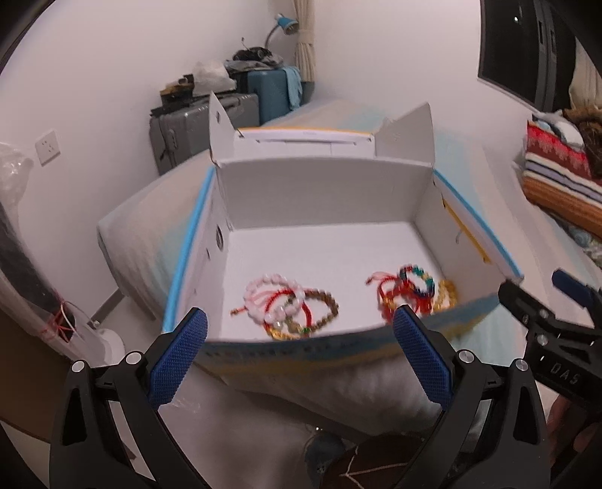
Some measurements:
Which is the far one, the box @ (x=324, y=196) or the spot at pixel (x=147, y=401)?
the box @ (x=324, y=196)

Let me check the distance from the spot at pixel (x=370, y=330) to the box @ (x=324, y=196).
23.5 centimetres

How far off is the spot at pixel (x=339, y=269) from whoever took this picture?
31.5 centimetres

